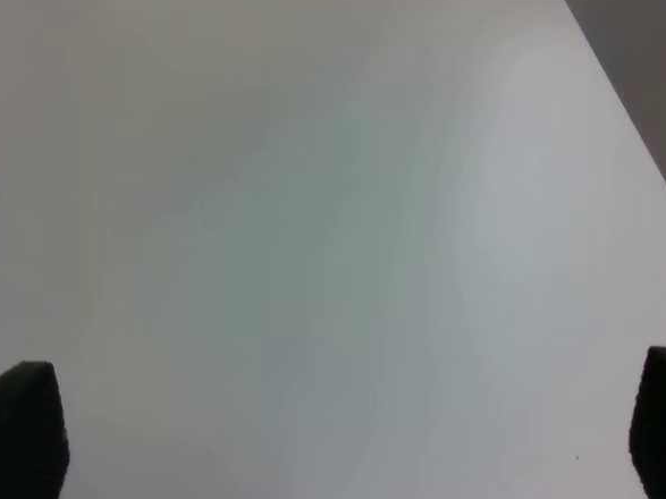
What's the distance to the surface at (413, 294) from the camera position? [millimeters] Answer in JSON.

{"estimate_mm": 355}

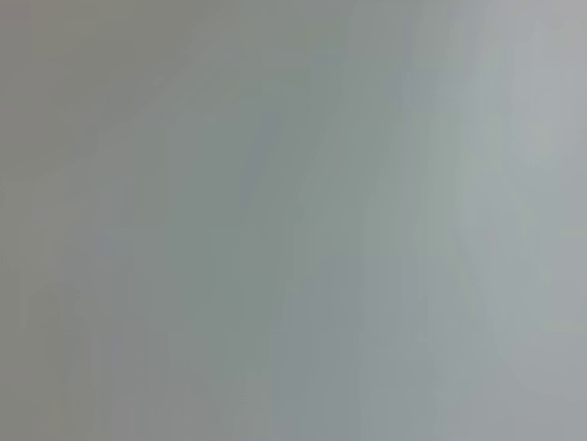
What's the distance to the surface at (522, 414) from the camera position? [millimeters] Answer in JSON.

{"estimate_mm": 319}

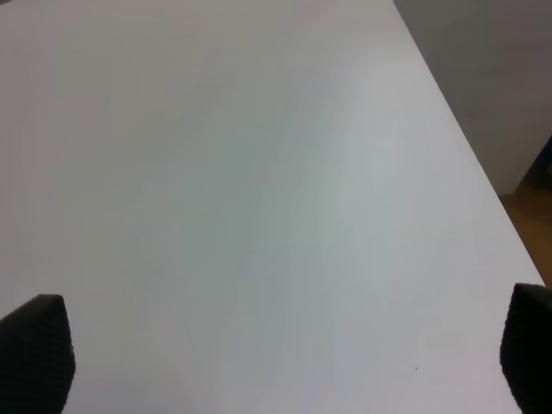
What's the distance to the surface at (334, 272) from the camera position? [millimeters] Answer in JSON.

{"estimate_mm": 342}

